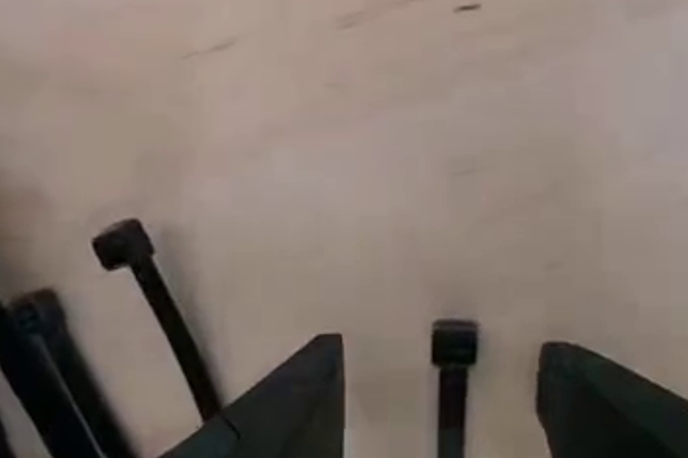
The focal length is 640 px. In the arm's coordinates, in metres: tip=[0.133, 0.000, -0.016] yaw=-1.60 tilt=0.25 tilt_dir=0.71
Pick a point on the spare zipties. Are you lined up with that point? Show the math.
Spare zipties: pixel (75, 376)
Where the gripper would land: (450, 365)
Error right in the picture ≈ -0.068 m
Error up in the picture ≈ -0.004 m
Picture right, in the arm's axes = (cos(yaw), sin(yaw)) = (cos(-1.60), sin(-1.60)) = (-0.029, -1.000)
Picture up, in the arm's axes = (-sin(yaw), cos(yaw)) = (1.000, -0.029)
Move = error right × picture right + error up × picture up = -0.068 × (-0.029, -1.000) + (-0.004) × (1.000, -0.029) = (-0.002, 0.068) m
Target = tip + move = (0.133, 0.000) + (-0.002, 0.068) = (0.131, 0.068) m
Distance to move = √((-0.002)² + 0.068²) = 0.068 m
Lined up (within 0.02 m)? 0.068 ≥ 0.02, so no
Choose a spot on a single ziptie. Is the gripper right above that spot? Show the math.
Single ziptie: pixel (451, 435)
Where the gripper would land: (450, 365)
Error right in the picture ≈ 0.001 m
Error up in the picture ≈ -0.010 m
Picture right, in the arm's axes = (cos(yaw), sin(yaw)) = (cos(-1.60), sin(-1.60)) = (-0.029, -1.000)
Picture up, in the arm's axes = (-sin(yaw), cos(yaw)) = (1.000, -0.029)
Move = error right × picture right + error up × picture up = 0.001 × (-0.029, -1.000) + (-0.010) × (1.000, -0.029) = (-0.010, -0.001) m
Target = tip + move = (0.133, 0.000) + (-0.010, -0.001) = (0.123, -0.001) m
Distance to move = √((-0.010)² + (-0.001)²) = 0.010 m
Lined up (within 0.02 m)? 0.010 < 0.02, so yes
